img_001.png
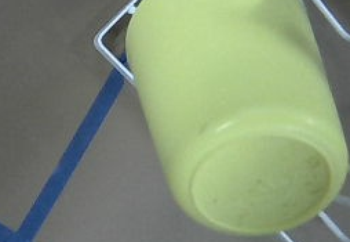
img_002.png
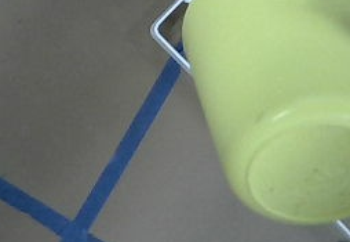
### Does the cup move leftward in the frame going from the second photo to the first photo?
Yes.

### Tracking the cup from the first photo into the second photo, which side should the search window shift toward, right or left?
Right.

